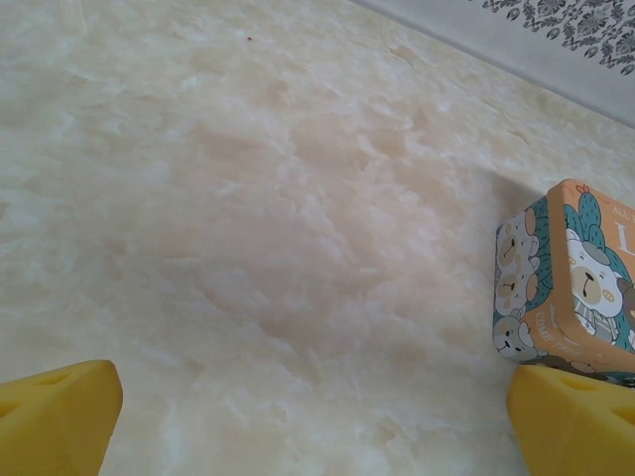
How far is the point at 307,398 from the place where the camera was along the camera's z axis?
0.232m

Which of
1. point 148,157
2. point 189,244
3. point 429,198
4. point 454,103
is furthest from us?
point 454,103

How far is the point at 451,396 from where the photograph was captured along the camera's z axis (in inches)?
10.28

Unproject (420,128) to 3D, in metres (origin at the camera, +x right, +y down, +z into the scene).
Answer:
(0.107, -0.111, 0.381)

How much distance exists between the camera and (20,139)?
0.820 feet

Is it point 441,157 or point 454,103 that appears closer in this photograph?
point 441,157

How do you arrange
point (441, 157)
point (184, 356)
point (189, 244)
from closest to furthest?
point (184, 356) → point (189, 244) → point (441, 157)

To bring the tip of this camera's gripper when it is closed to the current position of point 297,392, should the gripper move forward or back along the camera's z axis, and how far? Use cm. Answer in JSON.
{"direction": "forward", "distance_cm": 13.8}

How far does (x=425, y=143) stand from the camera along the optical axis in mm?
374

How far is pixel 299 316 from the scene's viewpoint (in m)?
0.253

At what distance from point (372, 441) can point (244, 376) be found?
8.6 cm

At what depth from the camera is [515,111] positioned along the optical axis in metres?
0.451

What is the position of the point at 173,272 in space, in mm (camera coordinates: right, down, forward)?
(-85, 19, 241)

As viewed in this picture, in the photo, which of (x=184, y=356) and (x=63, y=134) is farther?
(x=63, y=134)

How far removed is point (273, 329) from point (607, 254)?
0.766 feet

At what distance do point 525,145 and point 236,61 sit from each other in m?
0.317

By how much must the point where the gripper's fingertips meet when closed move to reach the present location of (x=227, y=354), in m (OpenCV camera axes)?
(-0.050, 0.032, 0.135)

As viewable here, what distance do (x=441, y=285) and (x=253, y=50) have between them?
267 millimetres

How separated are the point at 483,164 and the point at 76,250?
358mm

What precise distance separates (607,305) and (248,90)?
0.307m

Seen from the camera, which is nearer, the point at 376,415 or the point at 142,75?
the point at 376,415

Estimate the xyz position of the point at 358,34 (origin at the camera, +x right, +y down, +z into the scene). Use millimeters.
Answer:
(52, -227, 424)

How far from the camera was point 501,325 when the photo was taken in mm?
288

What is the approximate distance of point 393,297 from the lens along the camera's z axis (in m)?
0.282

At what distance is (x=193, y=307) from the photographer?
0.771ft

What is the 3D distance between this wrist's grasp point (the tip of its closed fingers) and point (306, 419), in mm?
149

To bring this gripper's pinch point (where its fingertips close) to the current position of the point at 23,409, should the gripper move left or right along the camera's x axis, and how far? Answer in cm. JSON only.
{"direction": "left", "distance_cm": 5.2}
